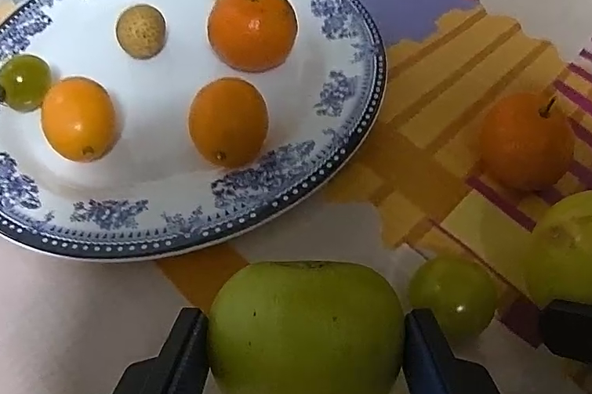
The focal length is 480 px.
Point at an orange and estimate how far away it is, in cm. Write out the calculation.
Position in the image: (225, 113)
Endpoints: (227, 77), (227, 168)
Size in the image = 168 − 77 = 91 px
True size ≈ 3.5 cm
Depth = focal length × true size ÷ size in the image = 480 × 3.5 ÷ 91 = 18.5 cm
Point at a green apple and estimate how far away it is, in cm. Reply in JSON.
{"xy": [303, 342], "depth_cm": 10.0}
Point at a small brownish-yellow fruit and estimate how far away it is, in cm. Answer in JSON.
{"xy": [143, 27], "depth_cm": 21.3}
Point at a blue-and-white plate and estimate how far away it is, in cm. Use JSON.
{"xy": [151, 197], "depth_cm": 17.6}
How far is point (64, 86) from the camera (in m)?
0.176
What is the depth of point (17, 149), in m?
0.189
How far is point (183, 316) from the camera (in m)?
0.109
